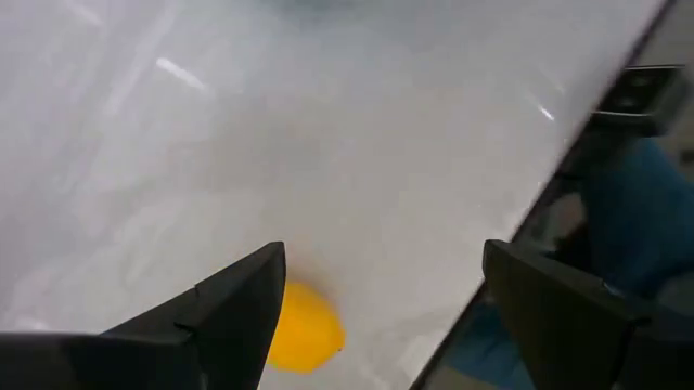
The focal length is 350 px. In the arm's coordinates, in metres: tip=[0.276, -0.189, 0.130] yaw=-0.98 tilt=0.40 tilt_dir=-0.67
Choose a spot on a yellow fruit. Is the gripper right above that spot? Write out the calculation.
Yellow fruit: pixel (309, 334)
Spot straight below the gripper: (290, 186)
Offset right in the picture ≈ -0.003 m
Offset up in the picture ≈ -0.081 m
Picture right, in the arm's axes = (cos(yaw), sin(yaw)) = (cos(-0.98), sin(-0.98)) = (0.557, -0.830)
Picture up, in the arm's axes = (-sin(yaw), cos(yaw)) = (0.830, 0.557)
Move = offset right · picture right + offset up · picture up = -0.003 · (0.557, -0.830) + (-0.081) · (0.830, 0.557) = (-0.069, -0.043) m
Target = tip + move = (0.276, -0.189) + (-0.069, -0.043) = (0.207, -0.232) m
Distance to move = √((-0.069)² + (-0.043)²) = 0.081 m
Lined up (within 0.02 m)? 0.081 ≥ 0.02, so no
